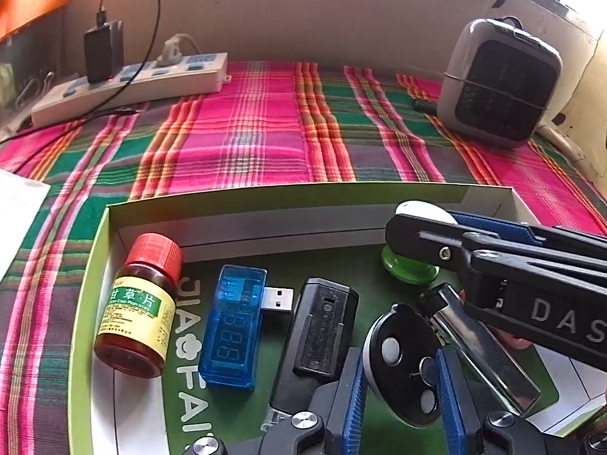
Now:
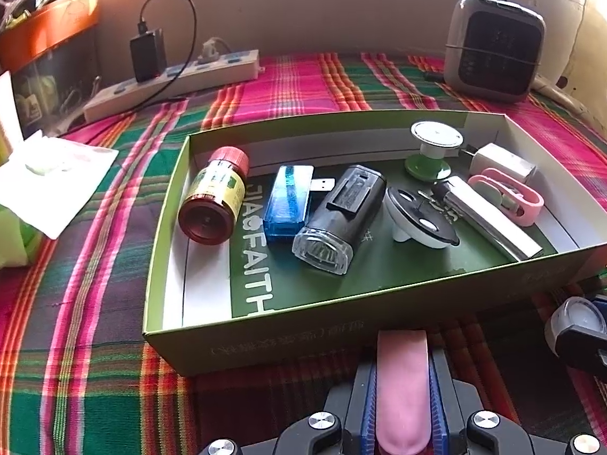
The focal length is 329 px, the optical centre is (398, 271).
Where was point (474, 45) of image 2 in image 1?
[478, 80]
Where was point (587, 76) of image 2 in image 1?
[586, 115]
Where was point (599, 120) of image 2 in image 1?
[594, 167]
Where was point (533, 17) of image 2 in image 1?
[550, 55]
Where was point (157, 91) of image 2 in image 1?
[108, 98]
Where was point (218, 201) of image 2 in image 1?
[137, 342]
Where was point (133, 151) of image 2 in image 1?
[65, 188]
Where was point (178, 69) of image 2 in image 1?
[133, 71]
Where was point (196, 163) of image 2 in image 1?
[121, 242]
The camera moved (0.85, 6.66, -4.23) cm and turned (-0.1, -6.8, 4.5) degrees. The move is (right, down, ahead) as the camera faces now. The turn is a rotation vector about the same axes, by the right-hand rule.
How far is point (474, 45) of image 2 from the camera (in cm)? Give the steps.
In image 1: (478, 80)
Lens distortion: too large to triangulate
Estimated depth ≈ 31.3 cm
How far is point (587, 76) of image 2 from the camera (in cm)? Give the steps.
In image 1: (586, 115)
Lens distortion: too large to triangulate
Estimated depth ≈ 47.9 cm
